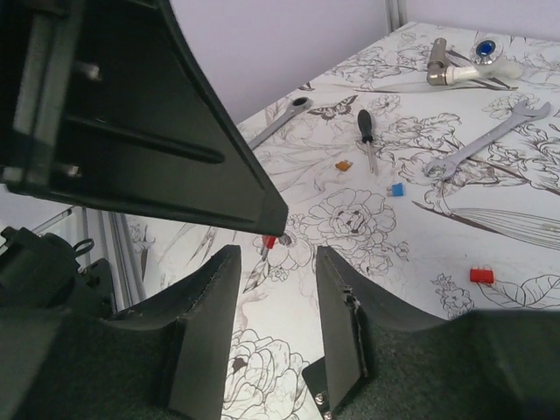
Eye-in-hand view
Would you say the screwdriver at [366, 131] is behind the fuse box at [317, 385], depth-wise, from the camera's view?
yes
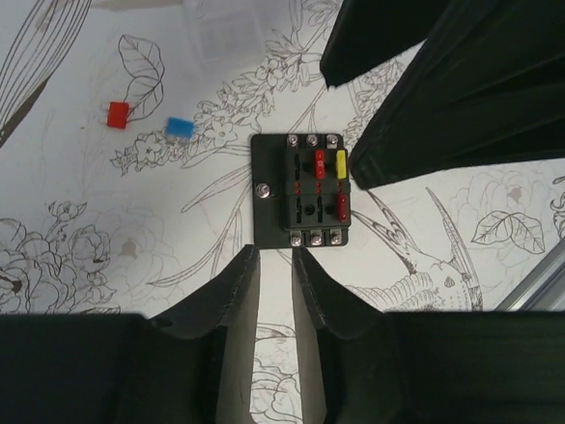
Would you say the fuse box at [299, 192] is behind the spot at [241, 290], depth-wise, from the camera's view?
yes
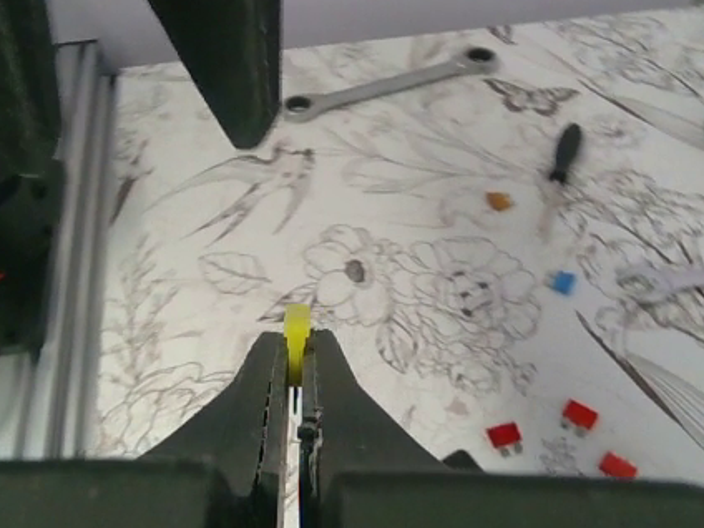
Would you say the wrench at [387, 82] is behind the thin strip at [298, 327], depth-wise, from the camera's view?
yes
